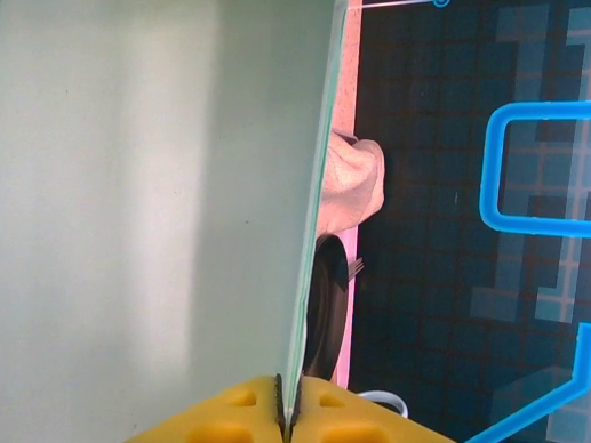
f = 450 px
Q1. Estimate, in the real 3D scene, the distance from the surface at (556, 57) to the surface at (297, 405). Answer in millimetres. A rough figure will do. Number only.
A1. 495

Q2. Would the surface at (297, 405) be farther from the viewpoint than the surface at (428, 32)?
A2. No

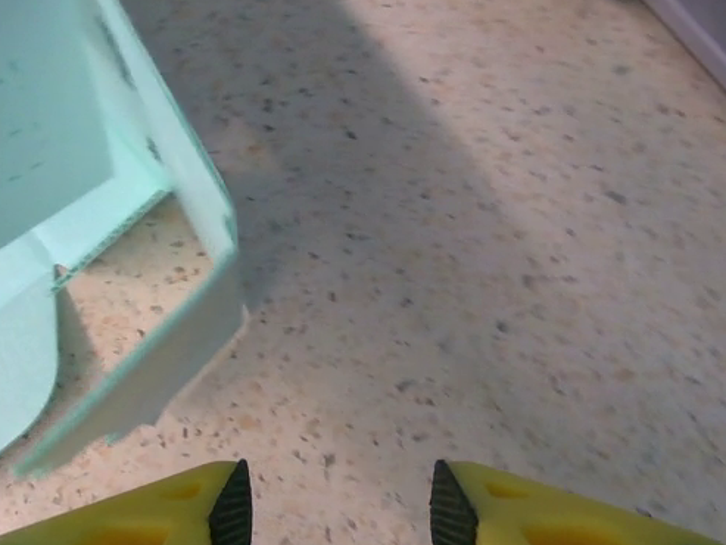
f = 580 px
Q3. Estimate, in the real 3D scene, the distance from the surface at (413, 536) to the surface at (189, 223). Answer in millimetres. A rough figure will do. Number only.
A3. 115

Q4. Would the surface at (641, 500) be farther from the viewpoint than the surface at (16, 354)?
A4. Yes

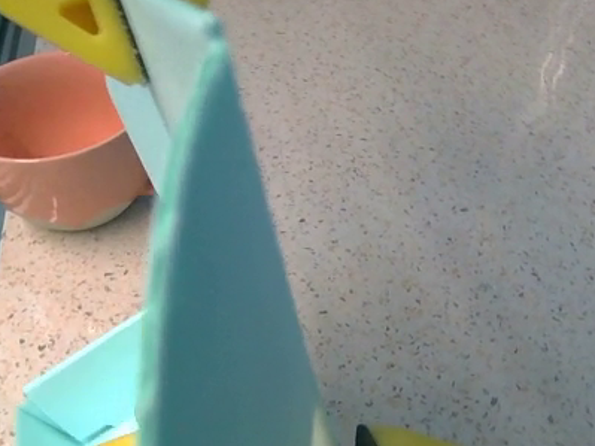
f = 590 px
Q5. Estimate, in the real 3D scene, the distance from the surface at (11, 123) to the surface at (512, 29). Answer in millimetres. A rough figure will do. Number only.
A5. 447

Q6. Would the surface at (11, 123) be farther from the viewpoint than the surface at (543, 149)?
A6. No

